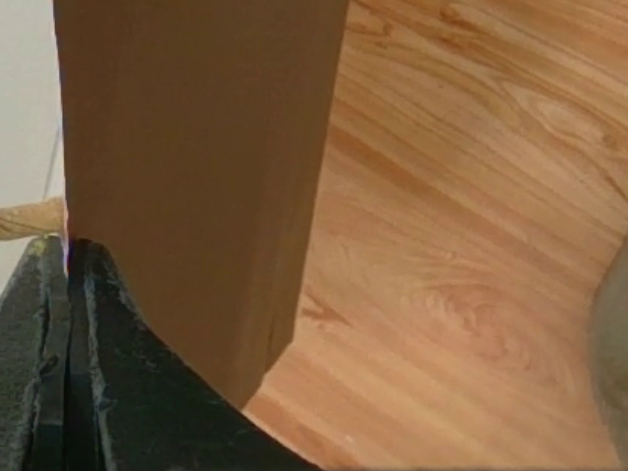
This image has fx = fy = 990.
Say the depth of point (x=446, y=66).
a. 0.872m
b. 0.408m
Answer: b
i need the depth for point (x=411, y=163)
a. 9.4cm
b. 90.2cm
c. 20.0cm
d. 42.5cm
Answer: d
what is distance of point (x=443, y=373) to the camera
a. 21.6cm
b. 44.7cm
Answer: b
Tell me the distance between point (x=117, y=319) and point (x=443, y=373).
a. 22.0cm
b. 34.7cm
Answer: b
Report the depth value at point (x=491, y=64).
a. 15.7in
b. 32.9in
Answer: a
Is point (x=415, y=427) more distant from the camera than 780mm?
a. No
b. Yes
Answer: a
